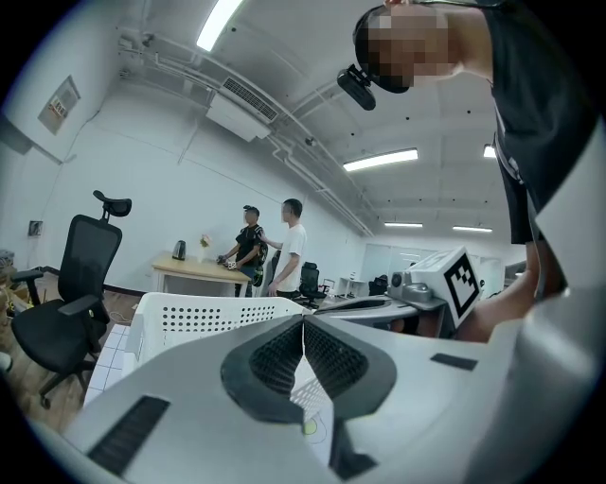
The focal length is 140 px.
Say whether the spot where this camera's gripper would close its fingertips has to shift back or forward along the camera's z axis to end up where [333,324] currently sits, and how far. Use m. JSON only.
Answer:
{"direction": "back", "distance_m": 0.020}

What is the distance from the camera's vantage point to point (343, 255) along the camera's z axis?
497.1cm

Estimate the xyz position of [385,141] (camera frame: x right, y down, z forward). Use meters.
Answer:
(1.650, -2.015, 2.235)

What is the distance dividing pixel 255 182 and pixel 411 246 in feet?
18.167

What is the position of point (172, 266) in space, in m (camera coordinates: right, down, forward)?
(-1.202, 0.217, 1.052)

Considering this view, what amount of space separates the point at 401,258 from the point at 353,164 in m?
4.297

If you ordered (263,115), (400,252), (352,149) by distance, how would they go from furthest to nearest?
1. (400,252)
2. (352,149)
3. (263,115)

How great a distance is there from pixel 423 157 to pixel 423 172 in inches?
21.32

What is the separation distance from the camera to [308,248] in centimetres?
364.8

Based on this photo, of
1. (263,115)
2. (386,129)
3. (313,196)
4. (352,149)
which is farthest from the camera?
(313,196)

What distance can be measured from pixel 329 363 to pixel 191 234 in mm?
2487

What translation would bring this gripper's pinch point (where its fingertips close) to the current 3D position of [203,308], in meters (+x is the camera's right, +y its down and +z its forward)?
(-0.218, 0.087, 0.142)

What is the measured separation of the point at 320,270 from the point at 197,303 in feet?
13.102

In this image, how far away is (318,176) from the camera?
10.710 feet

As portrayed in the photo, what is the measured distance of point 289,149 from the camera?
223.0 cm

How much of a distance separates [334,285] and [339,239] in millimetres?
1555

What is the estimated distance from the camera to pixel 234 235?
2.363m

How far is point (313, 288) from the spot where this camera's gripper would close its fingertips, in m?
3.405

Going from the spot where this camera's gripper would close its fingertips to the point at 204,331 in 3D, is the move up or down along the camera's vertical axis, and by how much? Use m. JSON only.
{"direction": "down", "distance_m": 0.142}

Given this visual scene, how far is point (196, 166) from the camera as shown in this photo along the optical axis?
176.9cm

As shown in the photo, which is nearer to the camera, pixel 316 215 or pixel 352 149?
pixel 352 149

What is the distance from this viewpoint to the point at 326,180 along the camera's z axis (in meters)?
3.476

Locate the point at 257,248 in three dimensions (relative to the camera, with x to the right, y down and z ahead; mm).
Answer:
(-624, 73, 1921)

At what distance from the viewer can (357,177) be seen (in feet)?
12.013

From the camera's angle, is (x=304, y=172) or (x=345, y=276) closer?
(x=304, y=172)

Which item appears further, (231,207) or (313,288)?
(313,288)

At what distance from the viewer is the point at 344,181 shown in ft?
12.820
